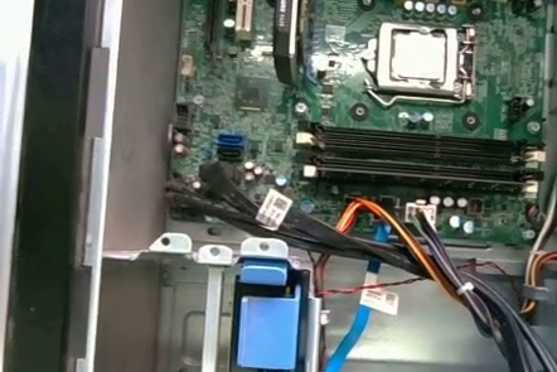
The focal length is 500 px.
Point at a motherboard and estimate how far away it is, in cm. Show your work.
Position in the image: (368, 63)
Edge pixels: (179, 74), (544, 88)
Size in pixels = √((544 - 179)² + (88 - 74)²) = 365 px
Real size ≈ 24.2 cm
Depth = focal length · real size / size in pixels = 500 · 24.2 / 365 = 33.2 cm
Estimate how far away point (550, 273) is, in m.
0.306
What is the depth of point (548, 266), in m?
0.304
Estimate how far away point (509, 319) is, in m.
0.260
